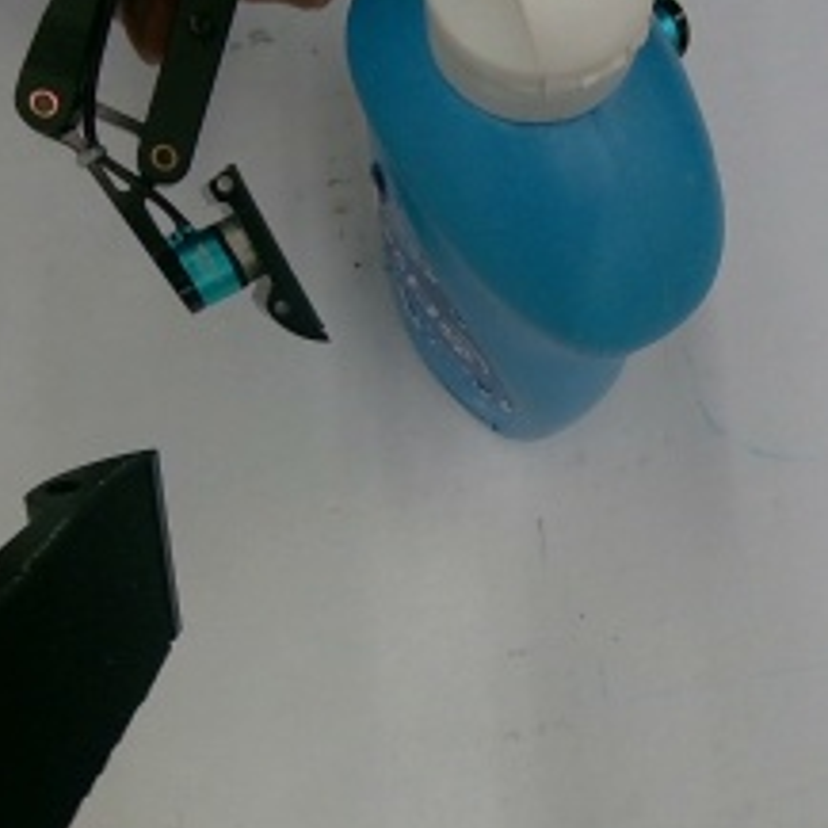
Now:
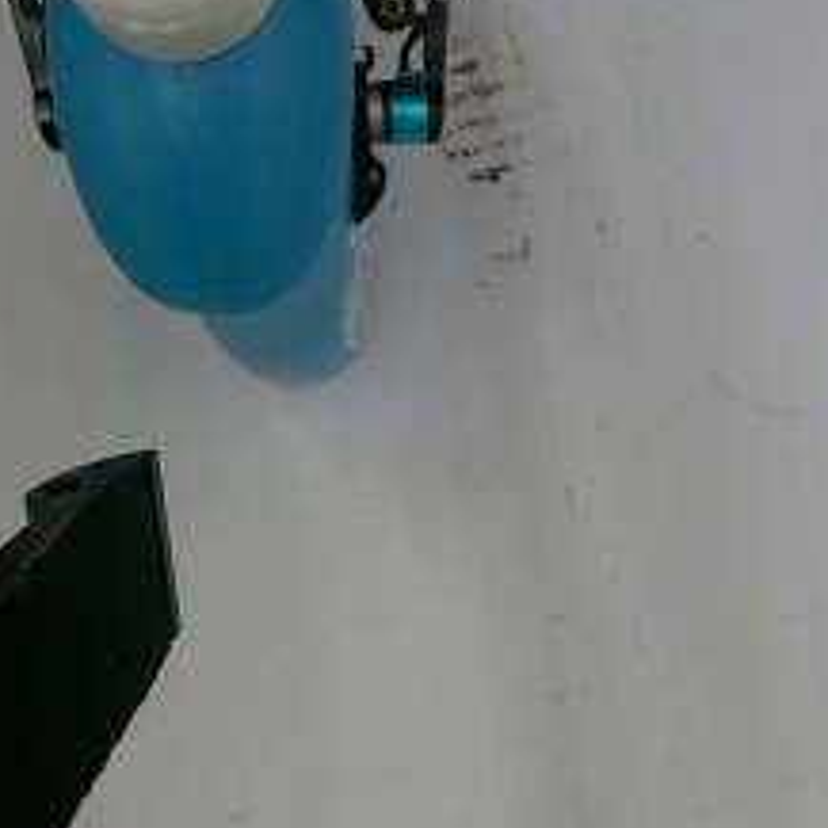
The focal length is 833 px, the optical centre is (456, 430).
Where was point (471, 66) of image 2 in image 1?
hidden
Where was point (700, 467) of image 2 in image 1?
[682, 507]
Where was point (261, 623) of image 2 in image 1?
[213, 635]
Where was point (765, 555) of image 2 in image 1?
[742, 604]
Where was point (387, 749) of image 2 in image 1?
[332, 775]
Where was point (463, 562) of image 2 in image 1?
[426, 588]
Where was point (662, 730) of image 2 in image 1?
[618, 779]
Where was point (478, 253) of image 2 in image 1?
hidden
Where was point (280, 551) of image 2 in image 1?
[239, 561]
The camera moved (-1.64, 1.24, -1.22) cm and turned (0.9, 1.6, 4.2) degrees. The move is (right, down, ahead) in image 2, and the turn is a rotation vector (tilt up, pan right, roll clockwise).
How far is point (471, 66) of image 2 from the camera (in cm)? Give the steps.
Same point in image 1: hidden, so can't triangulate
Depth ≈ 32.4 cm
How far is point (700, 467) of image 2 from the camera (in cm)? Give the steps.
Same point in image 1: (682, 507)
Lens distortion: small
Corrected for the turn = (682, 507) rotated by (-0.9, -1.6, -4.2) degrees = (663, 504)
Shift in x = 663 - 700 = -37 px
Pixels from centre = 663 - 456 = 207 px
Depth = (focal length · move right - pixels from centre · move ahead) / shift = (833 · (-1.64) - 207 · (-1.22)) / (-37) = (-1366.12 - (-252.54)) / (-37) = -1113.58 / (-37) = 30.1 cm
